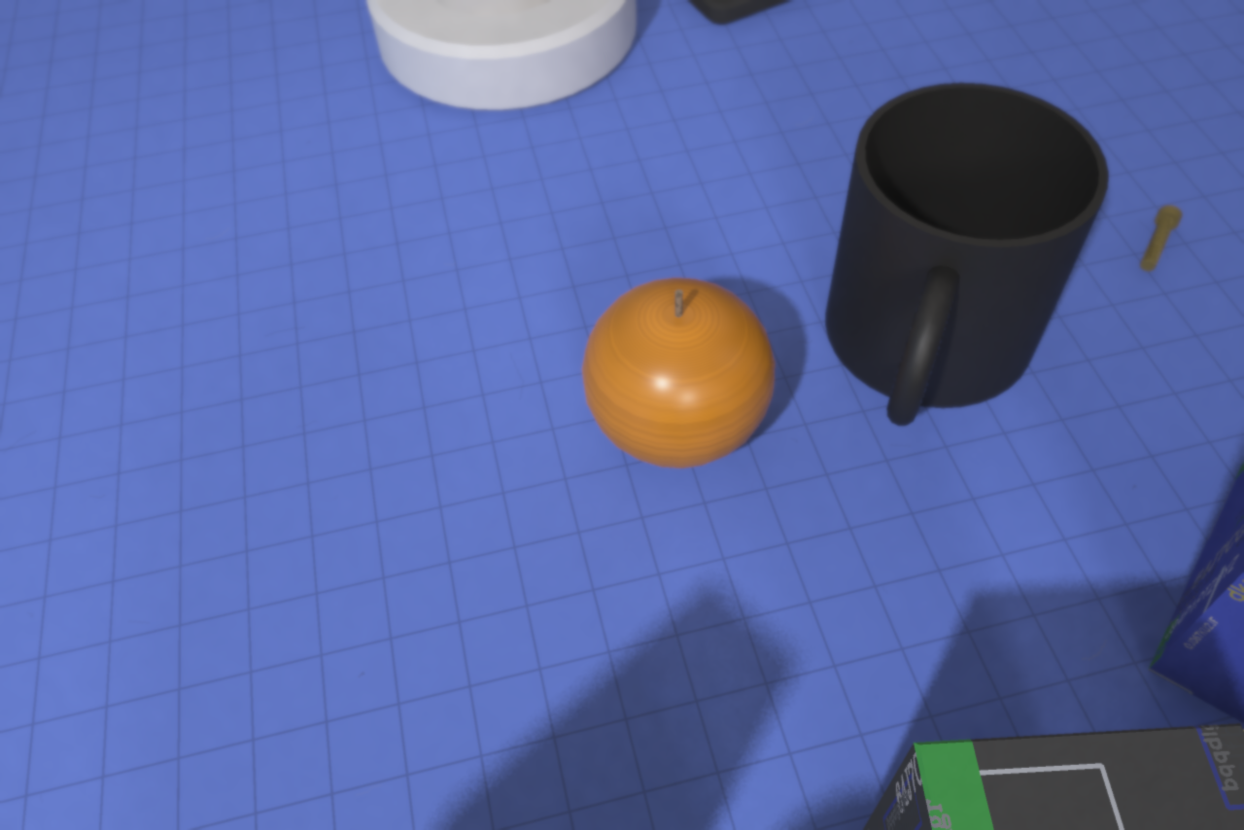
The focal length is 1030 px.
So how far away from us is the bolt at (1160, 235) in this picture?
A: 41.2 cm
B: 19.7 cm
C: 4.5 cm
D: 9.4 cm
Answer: A: 41.2 cm
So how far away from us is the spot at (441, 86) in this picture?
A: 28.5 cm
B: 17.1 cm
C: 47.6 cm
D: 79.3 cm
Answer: C: 47.6 cm
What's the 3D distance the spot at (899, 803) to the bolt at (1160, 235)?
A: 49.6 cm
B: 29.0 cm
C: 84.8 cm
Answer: B: 29.0 cm
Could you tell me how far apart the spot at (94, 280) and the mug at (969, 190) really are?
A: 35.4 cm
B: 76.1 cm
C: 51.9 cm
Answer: A: 35.4 cm
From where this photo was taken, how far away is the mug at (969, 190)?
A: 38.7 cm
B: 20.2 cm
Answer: A: 38.7 cm
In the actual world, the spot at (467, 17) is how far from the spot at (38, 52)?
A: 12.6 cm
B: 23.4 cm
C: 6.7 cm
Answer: B: 23.4 cm
